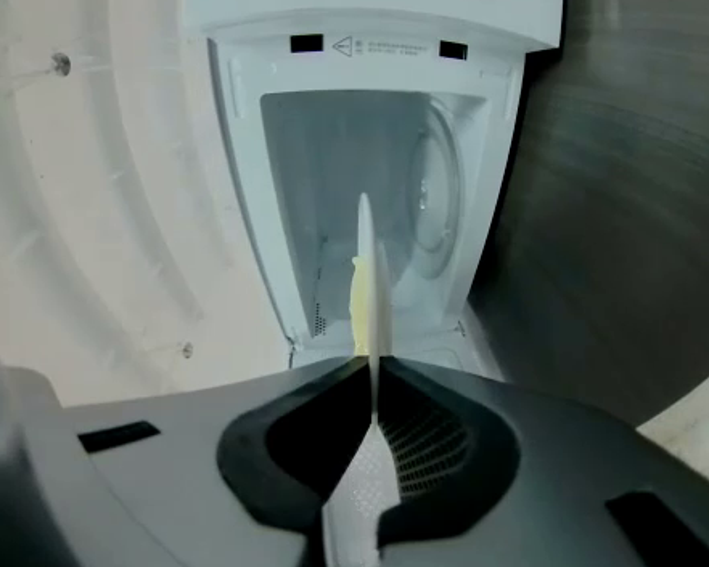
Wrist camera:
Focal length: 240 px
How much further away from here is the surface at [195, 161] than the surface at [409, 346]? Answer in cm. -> 363.2 centimeters.
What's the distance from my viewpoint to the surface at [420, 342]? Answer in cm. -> Roughly 33.4 centimeters.
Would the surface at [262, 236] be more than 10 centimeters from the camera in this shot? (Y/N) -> Y
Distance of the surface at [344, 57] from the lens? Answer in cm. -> Estimated at 12.1 centimeters.
